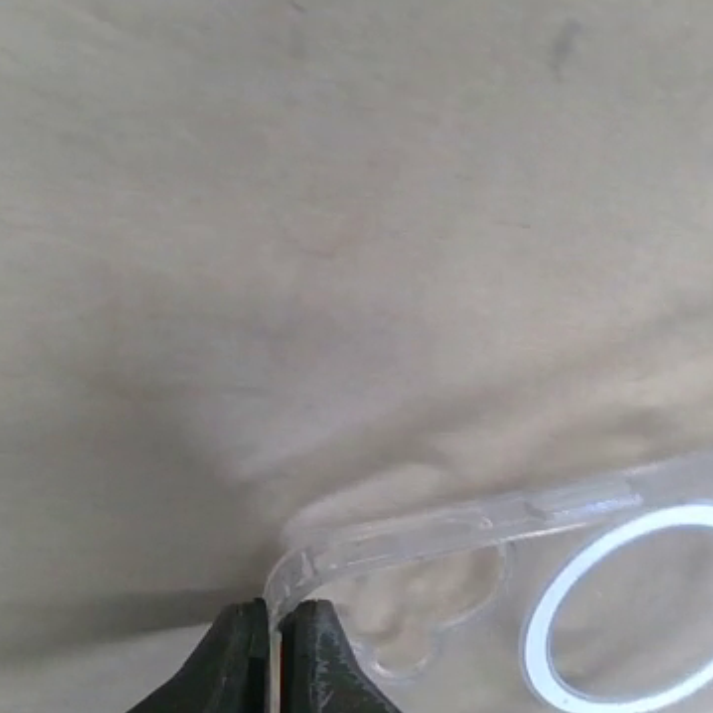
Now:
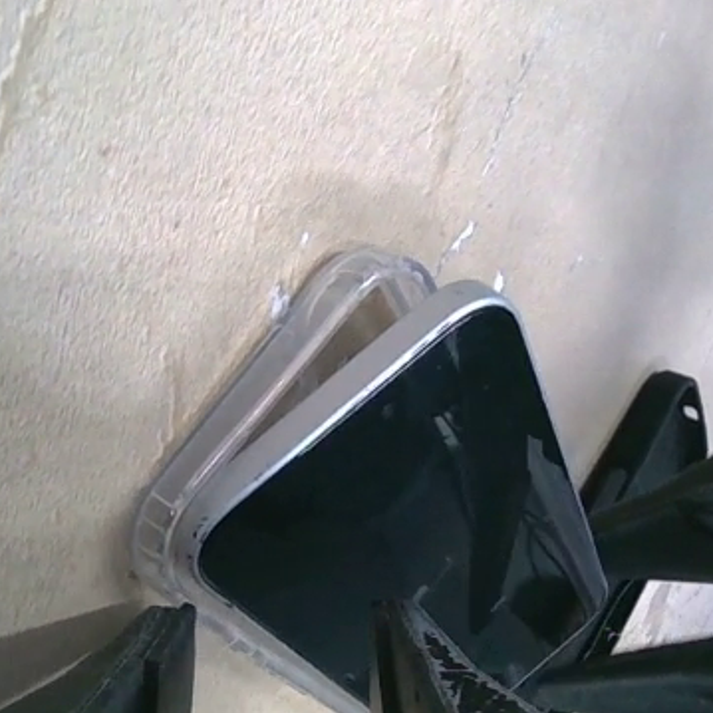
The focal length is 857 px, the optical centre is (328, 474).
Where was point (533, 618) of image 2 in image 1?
out of view
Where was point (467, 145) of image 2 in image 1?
hidden
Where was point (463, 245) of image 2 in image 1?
hidden
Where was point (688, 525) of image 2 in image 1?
out of view
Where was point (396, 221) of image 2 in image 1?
hidden
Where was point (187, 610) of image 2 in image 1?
on the gripper
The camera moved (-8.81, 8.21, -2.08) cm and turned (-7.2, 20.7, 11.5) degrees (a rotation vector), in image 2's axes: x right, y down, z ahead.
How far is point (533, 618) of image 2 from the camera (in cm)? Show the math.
Match in image 1: out of view, so can't triangulate
Depth by eye ~ 20.3 cm
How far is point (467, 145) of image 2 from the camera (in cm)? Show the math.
Match in image 1: hidden, so can't triangulate
Depth by eye ~ 17.2 cm
